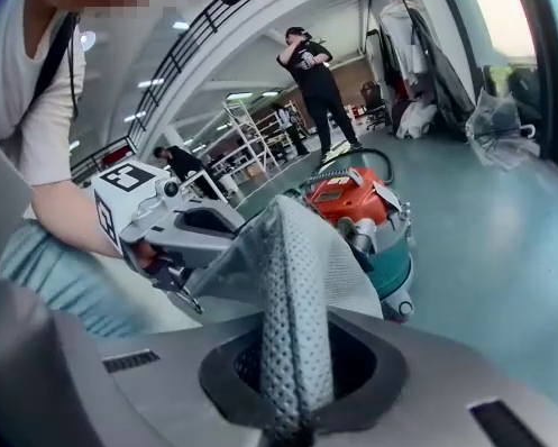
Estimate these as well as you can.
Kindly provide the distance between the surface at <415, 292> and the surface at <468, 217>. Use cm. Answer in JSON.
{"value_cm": 48.7}
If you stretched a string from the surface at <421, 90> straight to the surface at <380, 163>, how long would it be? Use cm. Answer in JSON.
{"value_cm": 115.7}
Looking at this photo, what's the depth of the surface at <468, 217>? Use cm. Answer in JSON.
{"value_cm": 49.8}
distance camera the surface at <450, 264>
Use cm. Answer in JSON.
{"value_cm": 44.0}
